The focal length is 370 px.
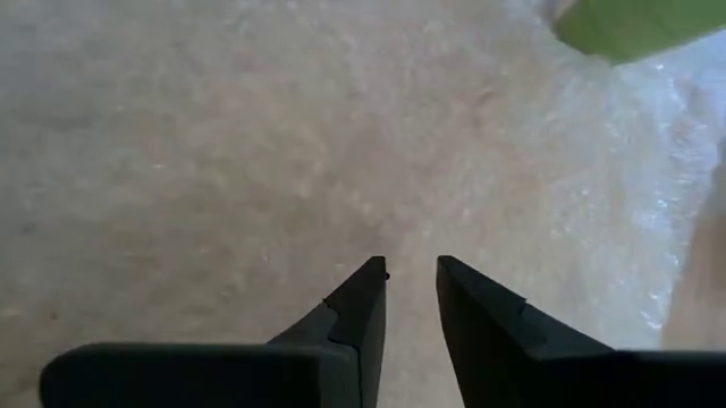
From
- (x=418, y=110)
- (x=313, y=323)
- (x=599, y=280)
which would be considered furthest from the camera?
(x=599, y=280)

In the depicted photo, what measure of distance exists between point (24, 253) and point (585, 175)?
0.922 feet

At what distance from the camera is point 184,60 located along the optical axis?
0.124 meters

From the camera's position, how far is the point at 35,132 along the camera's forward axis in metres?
0.099

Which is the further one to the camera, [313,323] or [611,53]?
[611,53]

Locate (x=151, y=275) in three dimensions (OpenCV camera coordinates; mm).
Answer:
(-63, 20, 107)

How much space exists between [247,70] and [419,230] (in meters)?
0.095

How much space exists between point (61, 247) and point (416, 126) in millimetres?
139

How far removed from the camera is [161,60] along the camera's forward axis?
0.393 feet

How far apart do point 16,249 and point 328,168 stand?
95 mm

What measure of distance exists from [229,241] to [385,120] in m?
0.085

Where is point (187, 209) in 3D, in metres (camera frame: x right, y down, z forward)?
(-0.056, 0.000, 0.116)

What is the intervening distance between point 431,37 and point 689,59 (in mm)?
333

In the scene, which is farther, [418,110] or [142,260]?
[418,110]

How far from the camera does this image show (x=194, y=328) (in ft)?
0.362

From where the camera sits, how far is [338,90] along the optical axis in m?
0.155

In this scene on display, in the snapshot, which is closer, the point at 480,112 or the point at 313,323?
the point at 313,323

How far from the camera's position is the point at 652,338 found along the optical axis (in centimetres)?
25.0

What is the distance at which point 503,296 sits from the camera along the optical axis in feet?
0.247

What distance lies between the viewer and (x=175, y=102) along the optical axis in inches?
4.71

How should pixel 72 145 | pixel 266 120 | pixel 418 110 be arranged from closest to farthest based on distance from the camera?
pixel 72 145, pixel 266 120, pixel 418 110

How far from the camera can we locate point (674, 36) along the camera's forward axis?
0.687 feet

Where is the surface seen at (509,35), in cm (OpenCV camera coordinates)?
(9.0, -10.8, 22.8)
